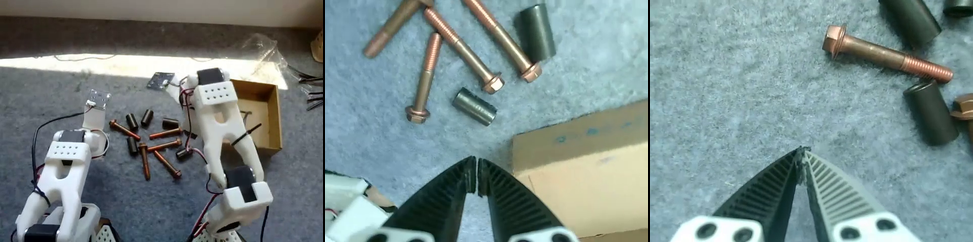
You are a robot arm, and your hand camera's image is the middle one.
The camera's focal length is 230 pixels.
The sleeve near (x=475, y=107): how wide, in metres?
0.016 m
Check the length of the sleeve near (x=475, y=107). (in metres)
0.035 m
